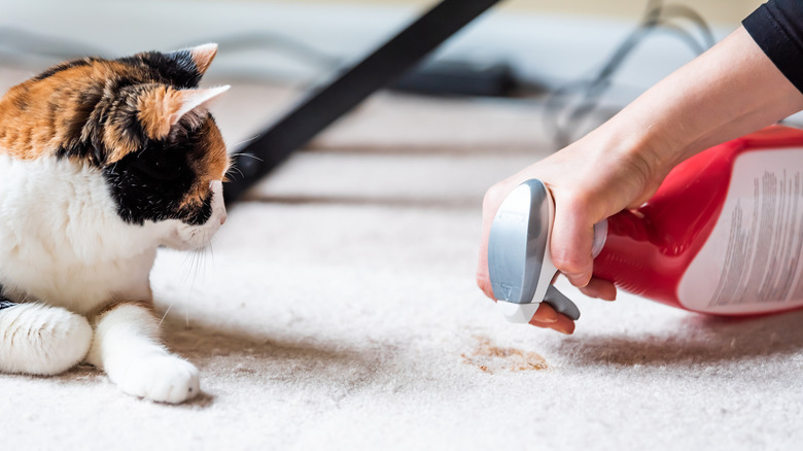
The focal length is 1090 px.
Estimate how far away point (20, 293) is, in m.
0.709
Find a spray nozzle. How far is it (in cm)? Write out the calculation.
Pixel: (525, 254)
Edges: (521, 184), (528, 321)
Size in pixels = sqrt((528 - 521)**2 + (321 - 184)**2) = 137 px
True size ~ 8.5 cm
Depth = focal length * true size / size in pixels = 1090 * 8.5 / 137 = 67.6 cm
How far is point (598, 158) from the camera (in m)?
0.692
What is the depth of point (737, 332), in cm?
78.4
